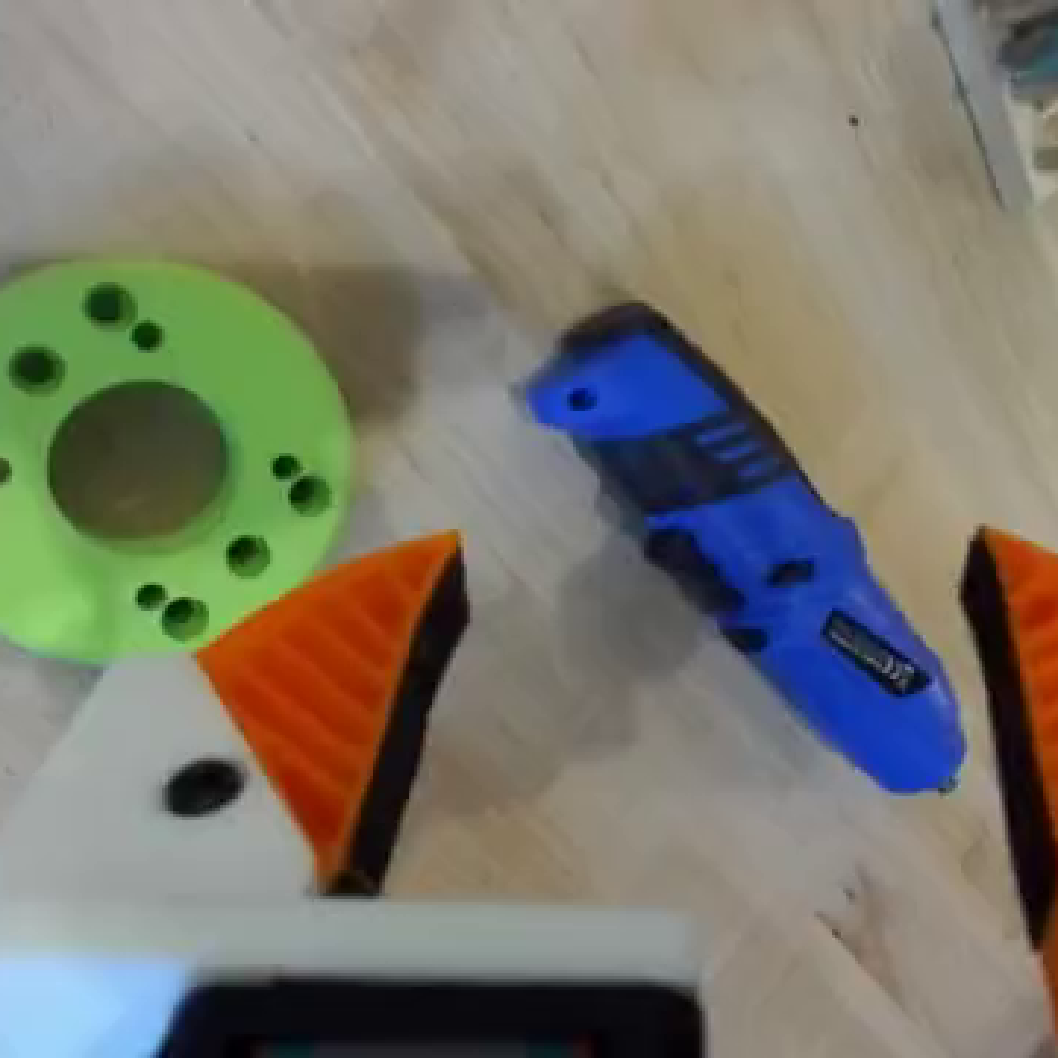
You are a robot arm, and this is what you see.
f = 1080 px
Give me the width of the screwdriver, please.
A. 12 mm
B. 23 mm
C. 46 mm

C. 46 mm

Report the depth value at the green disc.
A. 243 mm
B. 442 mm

A. 243 mm

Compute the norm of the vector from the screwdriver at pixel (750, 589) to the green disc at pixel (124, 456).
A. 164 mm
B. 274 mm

A. 164 mm

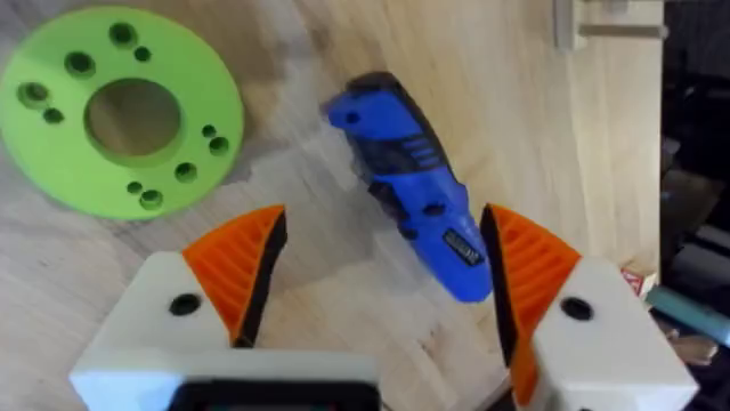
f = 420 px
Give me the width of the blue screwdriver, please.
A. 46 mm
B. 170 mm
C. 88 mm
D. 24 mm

A. 46 mm

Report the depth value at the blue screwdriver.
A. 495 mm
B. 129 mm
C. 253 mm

C. 253 mm

